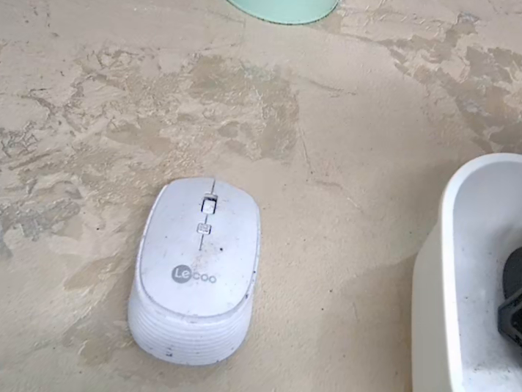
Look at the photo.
Input: the white mouse @ (200, 245) how wide
No need to be exact. Reply in plain English.
Output: Width-wise, the white mouse @ (200, 245) comes in at 5cm.
Input: Depth to the white mouse @ (200, 245), please. No need to be exact. Reply in plain English.
Output: The white mouse @ (200, 245) sits 23cm from the camera.
Input: Okay, and how long is the white mouse @ (200, 245)? No need to be exact. Reply in plain English.
Output: From one end to the other, the white mouse @ (200, 245) is roughly 9cm.
